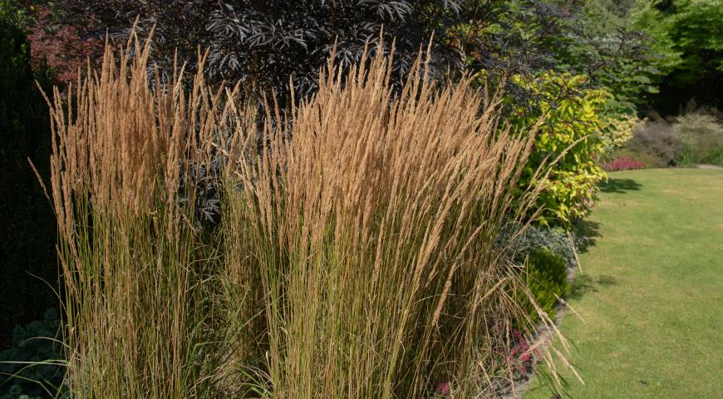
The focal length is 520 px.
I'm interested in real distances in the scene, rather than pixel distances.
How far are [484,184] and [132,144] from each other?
1632 mm

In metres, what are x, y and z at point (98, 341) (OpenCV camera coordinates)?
(-1.11, 0.60, 2.20)

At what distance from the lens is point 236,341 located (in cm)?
277

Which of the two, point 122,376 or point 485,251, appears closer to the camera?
point 122,376

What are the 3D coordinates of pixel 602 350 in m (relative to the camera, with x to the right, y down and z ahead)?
(2.12, 1.33, 4.58)

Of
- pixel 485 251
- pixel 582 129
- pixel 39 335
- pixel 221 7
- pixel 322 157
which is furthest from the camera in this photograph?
pixel 582 129

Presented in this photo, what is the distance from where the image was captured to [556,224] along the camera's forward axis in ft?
23.6

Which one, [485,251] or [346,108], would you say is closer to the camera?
[346,108]

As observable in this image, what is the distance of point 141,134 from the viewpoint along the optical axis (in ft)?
6.91

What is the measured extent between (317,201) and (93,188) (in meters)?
0.97

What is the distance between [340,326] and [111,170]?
3.67 feet

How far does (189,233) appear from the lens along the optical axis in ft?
7.76

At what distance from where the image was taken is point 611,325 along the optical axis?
5.08 metres

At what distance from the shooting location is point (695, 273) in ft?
21.9

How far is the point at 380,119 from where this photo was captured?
82.7 inches

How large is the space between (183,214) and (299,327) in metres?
0.69

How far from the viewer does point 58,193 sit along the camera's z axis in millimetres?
2100

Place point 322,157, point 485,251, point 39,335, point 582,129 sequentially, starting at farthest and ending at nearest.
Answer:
point 582,129
point 39,335
point 485,251
point 322,157

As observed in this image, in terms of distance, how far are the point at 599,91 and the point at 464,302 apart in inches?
209

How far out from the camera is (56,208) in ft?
6.92

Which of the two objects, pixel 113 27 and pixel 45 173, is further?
pixel 113 27

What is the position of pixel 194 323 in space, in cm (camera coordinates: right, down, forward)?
(-80, 60, 251)

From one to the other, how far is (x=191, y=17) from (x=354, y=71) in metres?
2.55
